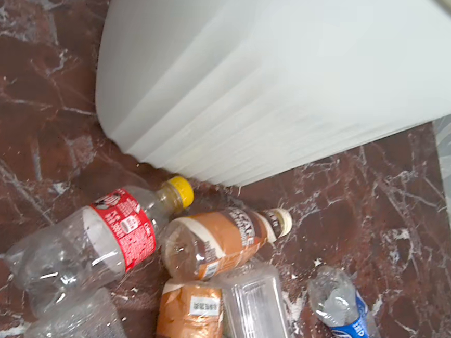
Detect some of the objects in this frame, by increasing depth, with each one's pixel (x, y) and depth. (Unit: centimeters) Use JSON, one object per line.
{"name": "clear plastic bottle", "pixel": [92, 248], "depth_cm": 26.0}
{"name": "clear plastic bottle", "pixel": [199, 246], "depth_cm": 30.1}

